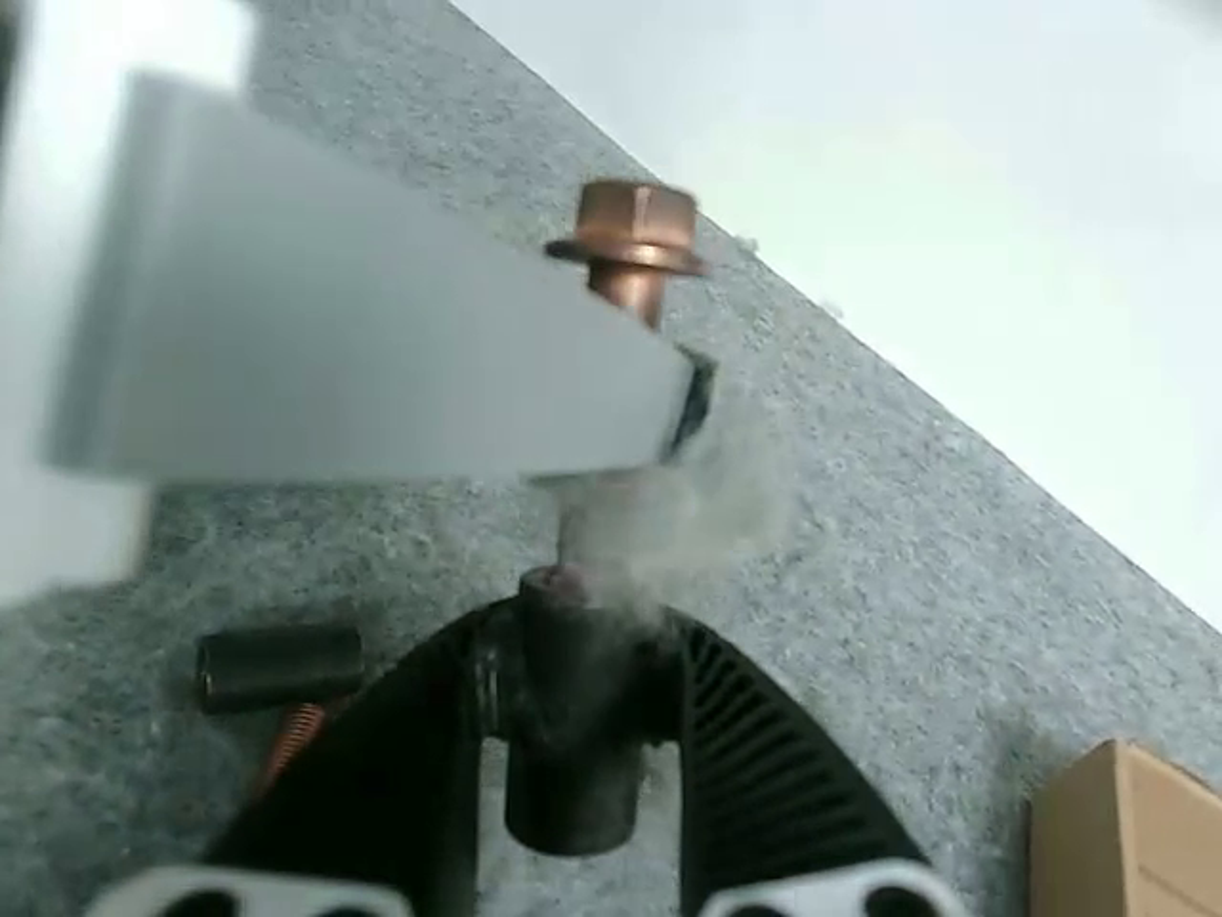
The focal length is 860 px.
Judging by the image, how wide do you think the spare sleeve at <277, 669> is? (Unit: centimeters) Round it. I'd estimate 2 centimeters.
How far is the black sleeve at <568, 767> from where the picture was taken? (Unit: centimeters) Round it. Roughly 11 centimeters from the viewpoint.
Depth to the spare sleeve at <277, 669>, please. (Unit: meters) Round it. The depth is 0.20 meters.
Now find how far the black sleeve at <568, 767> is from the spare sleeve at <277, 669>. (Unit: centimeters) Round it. ~12 centimeters
